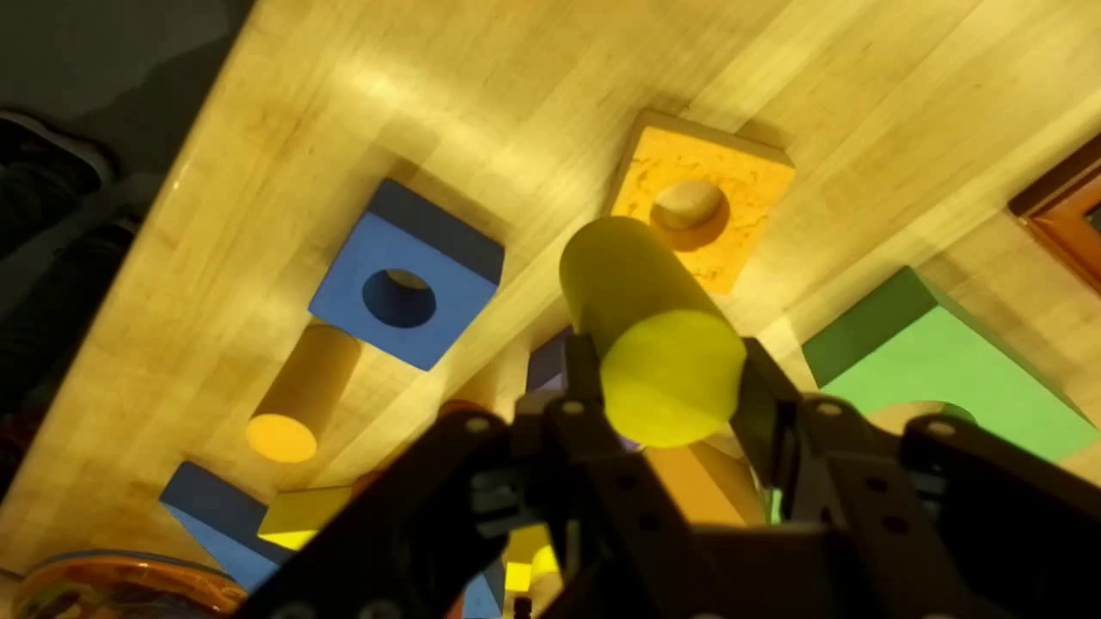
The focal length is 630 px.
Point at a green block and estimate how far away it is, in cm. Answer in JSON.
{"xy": [907, 351], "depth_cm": 32.5}
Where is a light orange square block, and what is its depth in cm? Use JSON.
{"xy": [678, 151], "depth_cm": 28.3}
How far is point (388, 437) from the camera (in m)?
0.442
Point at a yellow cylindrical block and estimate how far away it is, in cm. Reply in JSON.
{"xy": [671, 351], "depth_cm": 14.8}
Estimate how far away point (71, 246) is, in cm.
135.5
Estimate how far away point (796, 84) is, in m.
0.284
